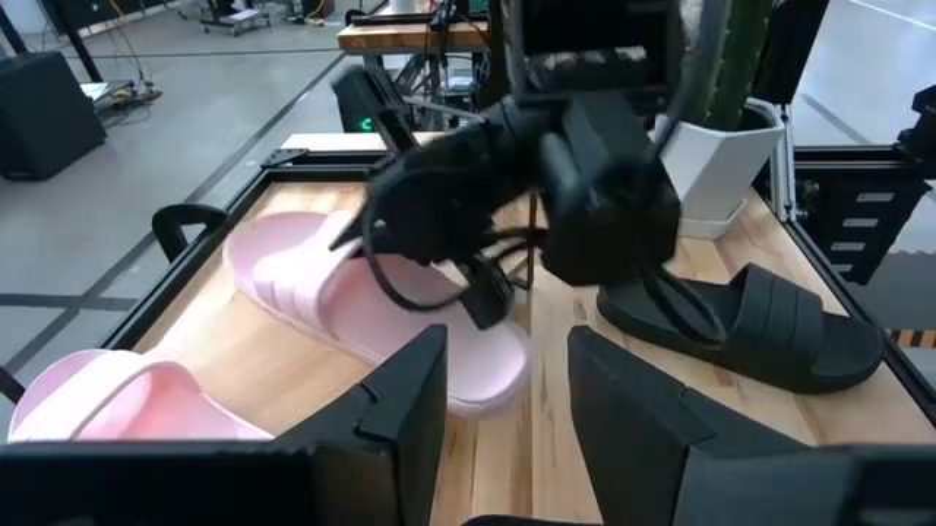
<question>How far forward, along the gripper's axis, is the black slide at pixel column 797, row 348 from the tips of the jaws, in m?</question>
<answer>around 0.252 metres</answer>
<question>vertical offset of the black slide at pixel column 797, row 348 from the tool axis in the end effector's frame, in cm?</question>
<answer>down: 14.4 centimetres</answer>
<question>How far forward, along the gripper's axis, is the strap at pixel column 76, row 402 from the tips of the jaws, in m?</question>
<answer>around 0.166 metres</answer>
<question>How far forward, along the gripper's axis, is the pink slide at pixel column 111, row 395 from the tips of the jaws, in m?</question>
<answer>around 0.166 metres</answer>
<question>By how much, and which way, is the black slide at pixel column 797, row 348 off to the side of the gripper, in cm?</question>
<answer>right: 26.3 centimetres</answer>
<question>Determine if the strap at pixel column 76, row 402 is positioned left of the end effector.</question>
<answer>yes</answer>
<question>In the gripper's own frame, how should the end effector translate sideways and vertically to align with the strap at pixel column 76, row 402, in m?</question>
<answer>left: 0.274 metres, down: 0.136 metres</answer>
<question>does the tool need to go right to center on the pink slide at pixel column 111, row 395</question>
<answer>no</answer>
